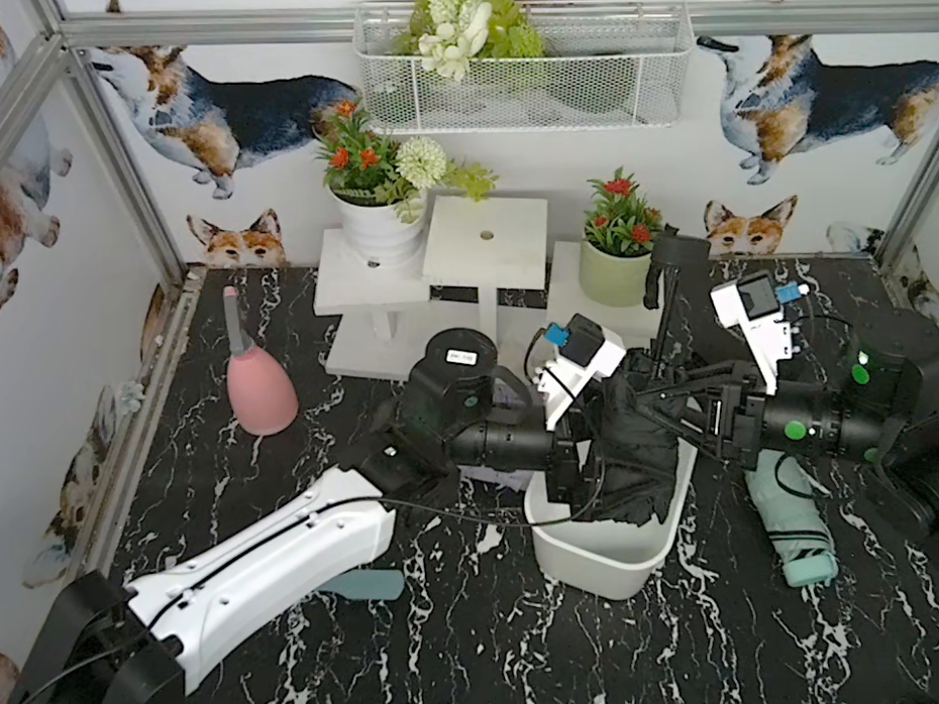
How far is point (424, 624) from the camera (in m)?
0.873
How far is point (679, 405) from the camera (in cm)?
62.8
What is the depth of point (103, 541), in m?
0.967
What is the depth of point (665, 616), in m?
0.876
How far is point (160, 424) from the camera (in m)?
1.060
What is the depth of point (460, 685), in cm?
83.2
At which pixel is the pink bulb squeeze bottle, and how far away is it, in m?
(264, 399), 0.998 m
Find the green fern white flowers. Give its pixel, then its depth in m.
(460, 20), 0.807 m
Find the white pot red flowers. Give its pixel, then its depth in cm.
(377, 194), 90.5 cm
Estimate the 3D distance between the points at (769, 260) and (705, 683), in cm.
70.2
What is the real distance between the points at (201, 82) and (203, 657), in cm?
81.5
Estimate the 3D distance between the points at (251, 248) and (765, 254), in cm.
86.5
